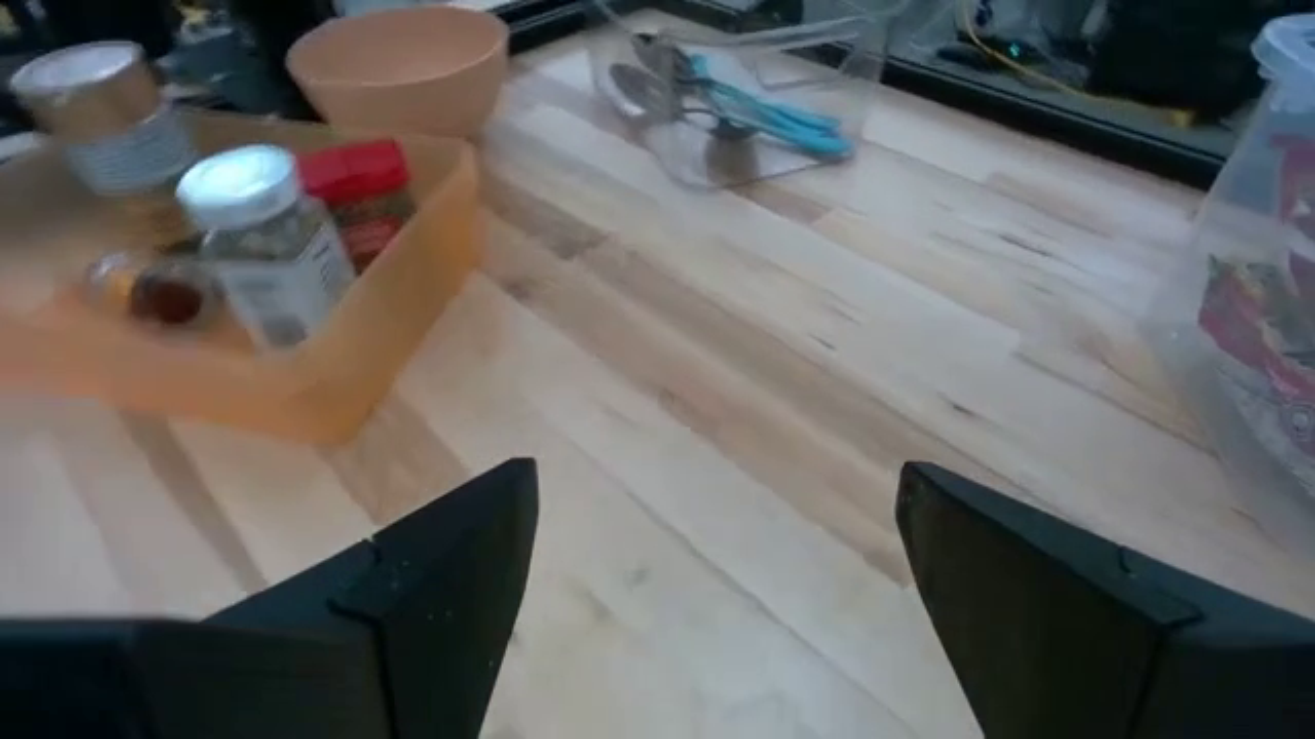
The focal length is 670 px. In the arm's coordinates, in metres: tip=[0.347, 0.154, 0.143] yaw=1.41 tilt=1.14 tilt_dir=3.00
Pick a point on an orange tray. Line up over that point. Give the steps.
Orange tray: at (298, 393)
Going straight down, the gripper lands: below the picture
Gap right in the picture ≈ -0.171 m
Gap up in the picture ≈ 0.133 m
Picture right, in the arm's axes = (cos(yaw), sin(yaw)) = (cos(1.41), sin(1.41)) = (0.160, 0.987)
Picture up, in the arm's axes = (-sin(yaw), cos(yaw)) = (-0.987, 0.160)
Move = gap right × picture right + gap up × picture up = -0.171 × (0.160, 0.987) + 0.133 × (-0.987, 0.160) = (-0.159, -0.147) m
New position = tip + move = (0.347, 0.154) + (-0.159, -0.147) = (0.188, 0.007) m
Length of the move = √((-0.159)² + (-0.147)²) = 0.217 m
Already lined up (within 0.02 m)? 0.217 ≥ 0.02, so no
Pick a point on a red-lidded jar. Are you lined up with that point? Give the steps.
Red-lidded jar: at (354, 175)
Going straight down, the gripper lands: below the picture
Gap right in the picture ≈ -0.164 m
Gap up in the picture ≈ 0.239 m
Picture right, in the arm's axes = (cos(yaw), sin(yaw)) = (cos(1.41), sin(1.41)) = (0.160, 0.987)
Picture up, in the arm's axes = (-sin(yaw), cos(yaw)) = (-0.987, 0.160)
Move = gap right × picture right + gap up × picture up = -0.164 × (0.160, 0.987) + 0.239 × (-0.987, 0.160) = (-0.262, -0.124) m
New position = tip + move = (0.347, 0.154) + (-0.262, -0.124) = (0.085, 0.030) m
Length of the move = √((-0.262)² + (-0.124)²) = 0.290 m
Lined up (within 0.02 m)? 0.290 ≥ 0.02, so no
